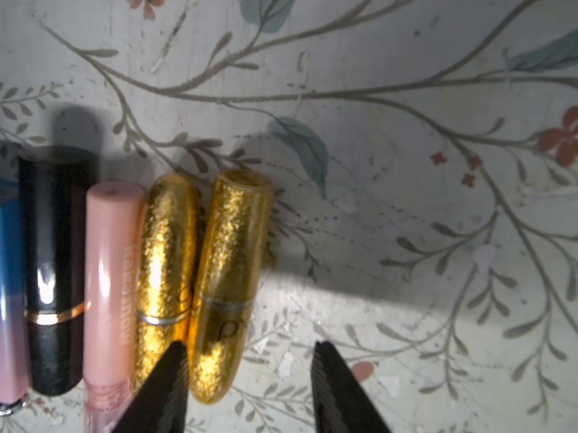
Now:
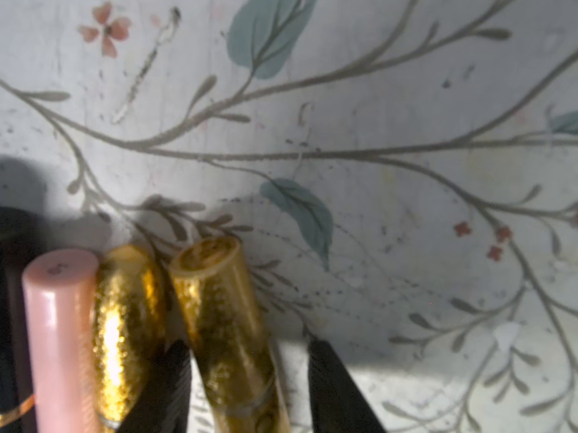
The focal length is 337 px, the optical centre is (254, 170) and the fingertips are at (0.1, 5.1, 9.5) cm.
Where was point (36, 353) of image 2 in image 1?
[90, 261]
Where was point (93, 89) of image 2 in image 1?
[135, 46]
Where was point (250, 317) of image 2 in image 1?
[264, 236]
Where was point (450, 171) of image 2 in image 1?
[425, 107]
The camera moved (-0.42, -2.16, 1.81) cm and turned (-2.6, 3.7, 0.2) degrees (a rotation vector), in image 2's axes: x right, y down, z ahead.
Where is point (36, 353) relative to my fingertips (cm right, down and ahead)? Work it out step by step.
In image 1: (90, 261)
Lens distortion: small
Without the rotation = (90, 261) rotated by (2.6, -3.7, -0.2) degrees = (65, 248)
Shift in y = 248 - 353 = -105 px
Pixels from centre = 248 - 170 = 78 px
Depth = (focal length * move down - pixels from centre * move ahead) / shift = (337 * (-2.16) - 78 * 1.81) / (-105) = (-727.92 - 141.18) / (-105) = -869.1 / (-105) = 8.3 cm
Right of the camera: about -5.4 cm
Down from the camera: about 4.2 cm
From the fingertips = (right, down, depth) - fingertips = (-5.4, 4.2, 8.3) - (0.1, 5.1, 9.5) = (-5.5, -0.9, -1.2) cm
Between the fingers? no
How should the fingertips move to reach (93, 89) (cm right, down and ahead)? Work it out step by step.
In image 1: (135, 46)
Lens distortion: small, but non-square pixels can throw off triangulation
Depth: about 8.0 cm
Right of the camera = (x - centre x) * depth / focal length = (93 - 254) * 8.0 / 337 = -3.8 cm
Down from the camera = (y - centre y) * depth / focal length = (89 - 170) * 8.0 / 337 = -1.9 cm
From the fingertips = (right, down, depth) - fingertips = (-3.8, -1.9, 8.0) - (0.1, 5.1, 9.5) = (-3.9, -7.0, -1.5) cm
Between the fingers? no
